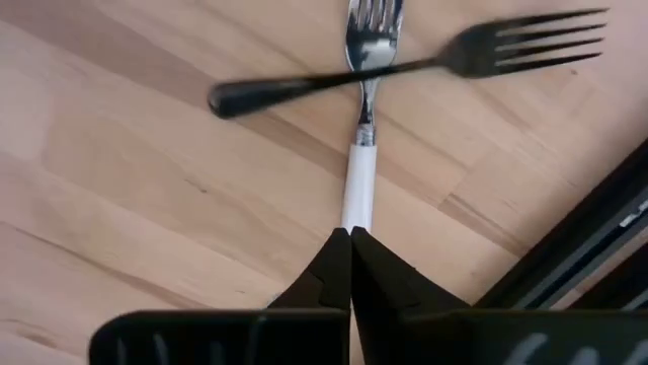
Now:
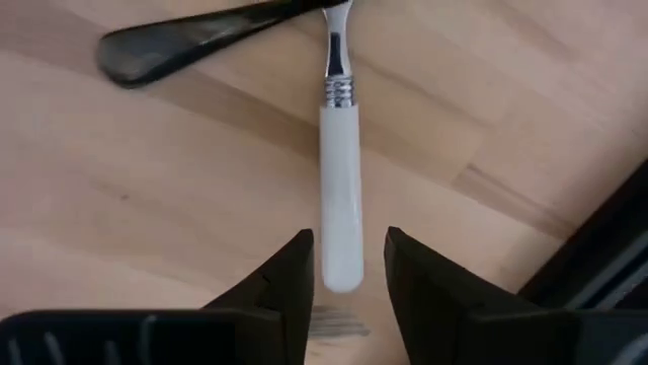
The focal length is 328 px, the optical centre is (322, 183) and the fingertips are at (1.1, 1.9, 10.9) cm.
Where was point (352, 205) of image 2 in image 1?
[365, 213]
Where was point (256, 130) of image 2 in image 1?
[305, 155]
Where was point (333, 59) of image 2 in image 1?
[363, 114]
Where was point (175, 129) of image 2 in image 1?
[250, 149]
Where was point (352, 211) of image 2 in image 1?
[364, 217]
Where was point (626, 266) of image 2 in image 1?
[560, 278]
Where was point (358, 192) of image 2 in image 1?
[370, 204]
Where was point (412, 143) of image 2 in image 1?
[413, 175]
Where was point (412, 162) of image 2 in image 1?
[411, 188]
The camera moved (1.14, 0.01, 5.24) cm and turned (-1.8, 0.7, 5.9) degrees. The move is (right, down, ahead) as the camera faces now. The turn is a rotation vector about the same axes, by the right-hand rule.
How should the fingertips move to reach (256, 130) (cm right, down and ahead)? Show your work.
Match in image 1: (305, 155)
Lens distortion: small
Corrected for the turn = (305, 155) rotated by (1.8, -0.7, -5.9) degrees = (298, 147)
Parallax in x = 298 - 256 = 42 px
Pixels from centre = 298 - 322 = -24 px
Depth = (focal length * move right - pixels from centre * move ahead) / parallax = (328 * 1.14 - (-24) * 5.24) / 42 = (373.92 - (-125.76)) / 42 = 499.68 / 42 = 11.9 cm
Right of the camera = (x - centre x) * depth / focal length = (256 - 322) * 11.9 / 328 = -2.4 cm
Down from the camera = (y - centre y) * depth / focal length = (130 - 183) * 11.9 / 328 = -1.9 cm
From the fingertips = (right, down, depth) - fingertips = (-2.4, -1.9, 11.9) - (1.1, 1.9, 10.9) = (-3.5, -3.8, 1.0) cm
Is that point where the fingertips would close? no
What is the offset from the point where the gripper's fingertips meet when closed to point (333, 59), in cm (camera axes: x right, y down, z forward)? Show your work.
Match in image 1: (363, 114)
Lens distortion: small
Corrected for the turn = (363, 114) rotated by (1.8, -0.7, -5.9) degrees = (351, 100)
Parallax in y = 100 - 59 = 41 px
Pixels from centre = 100 - 183 = -83 px
Depth = (focal length * move down - pixels from centre * move ahead) / parallax = (328 * 0.01 - (-83) * 5.24) / 41 = (3.28 - (-434.92)) / 41 = 438.2 / 41 = 10.7 cm
Right of the camera = (x - centre x) * depth / focal length = (333 - 322) * 10.7 / 328 = 0.4 cm
Down from the camera = (y - centre y) * depth / focal length = (59 - 183) * 10.7 / 328 = -4.0 cm
From the fingertips = (right, down, depth) - fingertips = (0.4, -4.0, 10.7) - (1.1, 1.9, 10.9) = (-0.7, -5.9, -0.2) cm
Is that point where the fingertips would close? no
